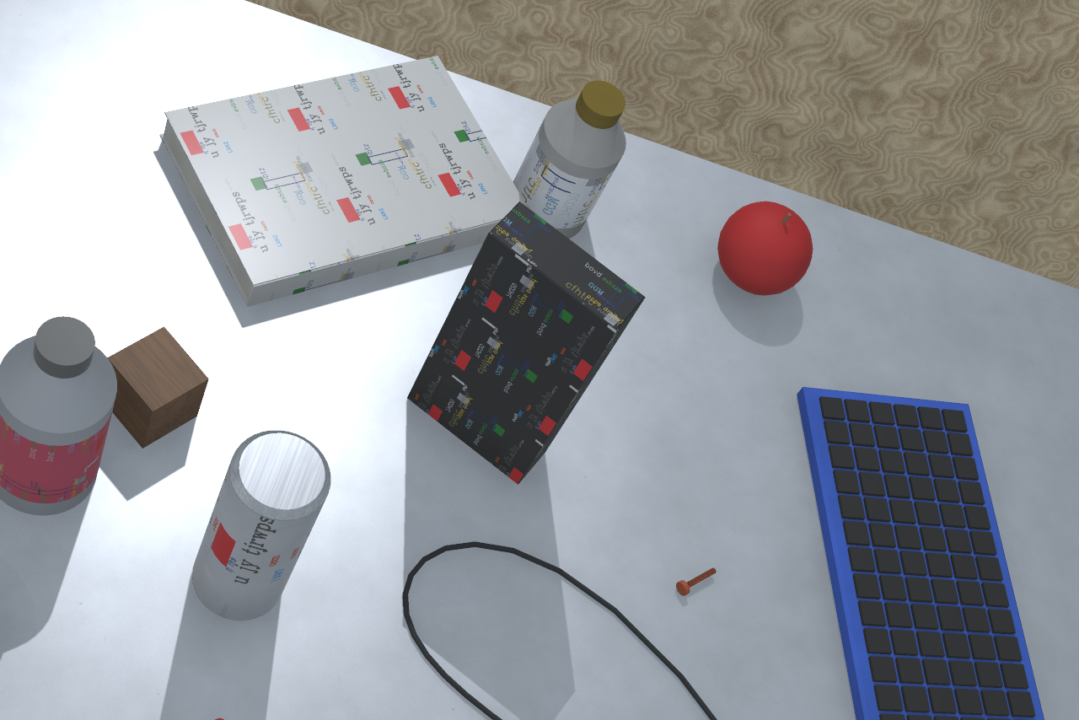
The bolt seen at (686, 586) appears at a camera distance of 111.6 cm.
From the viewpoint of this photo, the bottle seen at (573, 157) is 117.2 cm away.
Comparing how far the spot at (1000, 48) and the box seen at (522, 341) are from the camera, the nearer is the box seen at (522, 341).
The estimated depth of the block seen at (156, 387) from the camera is 103.3 cm.
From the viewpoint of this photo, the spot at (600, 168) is 117.9 cm away.
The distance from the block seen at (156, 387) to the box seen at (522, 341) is 21.3 cm.
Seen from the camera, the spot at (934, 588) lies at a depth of 116.6 cm.
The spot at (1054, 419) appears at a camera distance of 130.2 cm.
